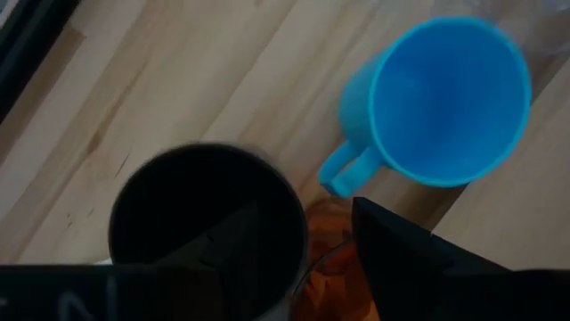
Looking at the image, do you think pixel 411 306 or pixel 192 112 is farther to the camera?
pixel 192 112

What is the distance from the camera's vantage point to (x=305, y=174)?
23.6 centimetres

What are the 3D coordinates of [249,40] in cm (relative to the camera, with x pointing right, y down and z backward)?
(-2.8, -9.3, -21.9)

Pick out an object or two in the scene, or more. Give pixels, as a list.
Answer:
- black cup (207, 226)

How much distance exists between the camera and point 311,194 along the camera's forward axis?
0.784ft

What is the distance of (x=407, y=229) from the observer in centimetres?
7.8

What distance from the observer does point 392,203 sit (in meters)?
0.24

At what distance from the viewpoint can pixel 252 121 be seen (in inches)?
8.98

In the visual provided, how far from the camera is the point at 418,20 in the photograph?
0.728 feet

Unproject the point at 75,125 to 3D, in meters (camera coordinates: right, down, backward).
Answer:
(-0.164, -0.029, -0.222)

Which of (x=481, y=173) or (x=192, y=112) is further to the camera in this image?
(x=192, y=112)

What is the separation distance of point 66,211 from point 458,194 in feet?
1.00

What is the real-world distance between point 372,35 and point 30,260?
331 millimetres

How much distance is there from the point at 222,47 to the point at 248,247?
0.18m

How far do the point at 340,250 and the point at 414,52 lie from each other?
6.21 inches

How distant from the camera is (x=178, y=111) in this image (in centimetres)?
22.4

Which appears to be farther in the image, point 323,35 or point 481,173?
point 323,35

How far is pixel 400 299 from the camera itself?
7.3 cm
